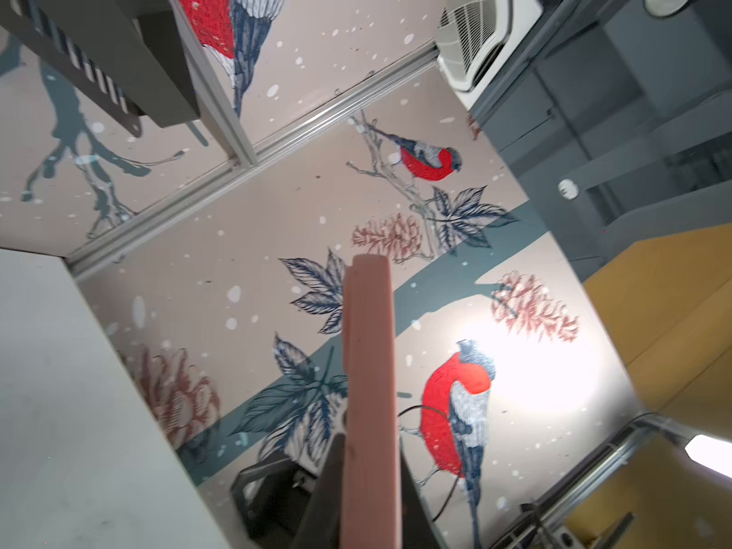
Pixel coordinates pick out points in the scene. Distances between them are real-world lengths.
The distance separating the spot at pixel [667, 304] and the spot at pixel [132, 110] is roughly 1.587 m.
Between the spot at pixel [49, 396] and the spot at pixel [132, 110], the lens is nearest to the spot at pixel [132, 110].
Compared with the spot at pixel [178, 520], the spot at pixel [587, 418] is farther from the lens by 0.250 m.
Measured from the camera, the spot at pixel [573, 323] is 0.762 m away.
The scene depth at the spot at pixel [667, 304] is 1.139 m.
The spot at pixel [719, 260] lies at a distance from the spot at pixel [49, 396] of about 1.932 m.
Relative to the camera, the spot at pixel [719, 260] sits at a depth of 1.173 m.
